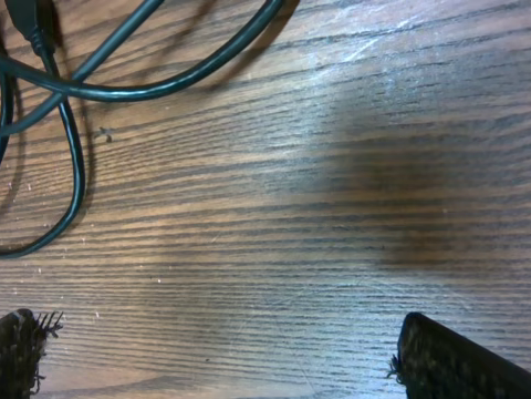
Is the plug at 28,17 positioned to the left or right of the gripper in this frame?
Left

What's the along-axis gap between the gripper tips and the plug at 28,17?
9 cm

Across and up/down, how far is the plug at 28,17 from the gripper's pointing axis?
Left: 8 cm, up: 8 cm

